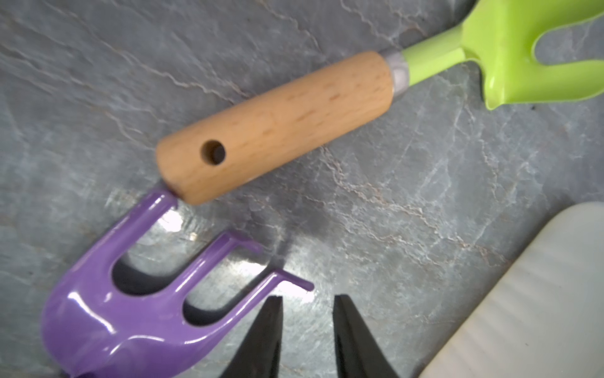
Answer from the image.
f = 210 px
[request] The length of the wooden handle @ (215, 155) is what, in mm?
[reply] Roughly 79 millimeters.
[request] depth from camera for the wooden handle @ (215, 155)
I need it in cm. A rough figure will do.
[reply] Roughly 7 centimeters.
